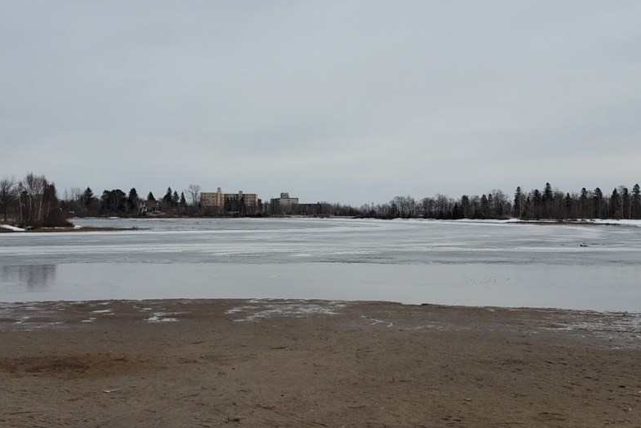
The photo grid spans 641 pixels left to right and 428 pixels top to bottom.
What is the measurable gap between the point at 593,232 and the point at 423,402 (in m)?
59.2

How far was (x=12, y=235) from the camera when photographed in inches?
1988

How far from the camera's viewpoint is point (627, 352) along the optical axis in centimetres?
819

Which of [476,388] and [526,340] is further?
[526,340]

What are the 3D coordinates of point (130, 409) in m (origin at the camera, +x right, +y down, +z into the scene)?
(-1.91, 1.96, 5.50)

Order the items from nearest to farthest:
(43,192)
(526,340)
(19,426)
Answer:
(19,426), (526,340), (43,192)

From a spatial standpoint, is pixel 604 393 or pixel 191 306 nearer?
pixel 604 393

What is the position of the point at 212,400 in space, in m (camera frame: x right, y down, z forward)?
(-1.14, 1.96, 5.81)

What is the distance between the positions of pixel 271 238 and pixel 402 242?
35.7ft

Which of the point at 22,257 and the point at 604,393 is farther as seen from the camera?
the point at 22,257

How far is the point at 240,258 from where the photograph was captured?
2528 cm

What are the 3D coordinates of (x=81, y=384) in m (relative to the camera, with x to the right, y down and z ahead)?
(-2.83, 2.01, 6.48)

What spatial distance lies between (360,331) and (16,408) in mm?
5696

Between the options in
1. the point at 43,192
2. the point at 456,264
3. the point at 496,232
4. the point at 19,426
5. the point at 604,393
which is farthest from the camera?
the point at 43,192

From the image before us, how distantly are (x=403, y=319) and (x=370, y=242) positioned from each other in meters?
26.7

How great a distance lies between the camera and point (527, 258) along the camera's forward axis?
25.1 m

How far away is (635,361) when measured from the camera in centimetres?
763

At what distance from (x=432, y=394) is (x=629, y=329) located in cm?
578

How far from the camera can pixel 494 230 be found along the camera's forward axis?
6250 cm

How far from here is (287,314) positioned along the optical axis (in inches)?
456

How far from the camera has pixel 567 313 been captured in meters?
11.7

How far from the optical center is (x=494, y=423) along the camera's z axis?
16.8 ft

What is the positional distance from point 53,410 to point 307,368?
3.05 m
